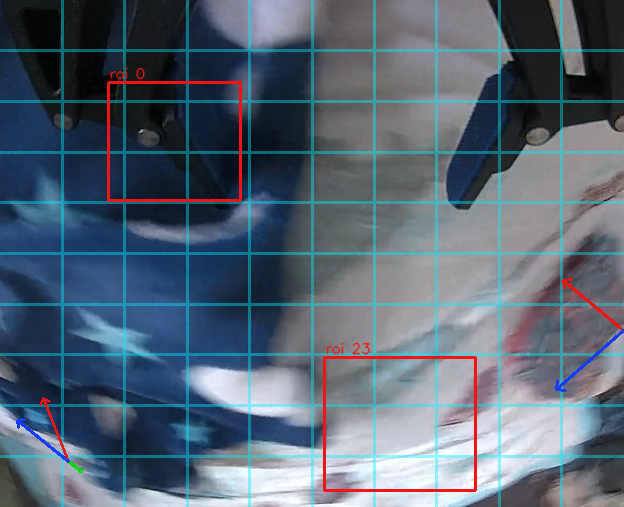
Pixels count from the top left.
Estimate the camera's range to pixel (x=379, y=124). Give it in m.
0.126

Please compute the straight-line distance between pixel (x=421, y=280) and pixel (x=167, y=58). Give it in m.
0.169

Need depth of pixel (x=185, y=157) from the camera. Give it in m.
0.083

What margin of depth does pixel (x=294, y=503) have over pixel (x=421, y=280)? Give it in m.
0.340

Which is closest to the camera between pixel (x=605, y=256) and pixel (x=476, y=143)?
pixel (x=476, y=143)

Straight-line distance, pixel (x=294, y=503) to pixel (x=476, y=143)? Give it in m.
0.693

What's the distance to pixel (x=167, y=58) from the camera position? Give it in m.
0.053

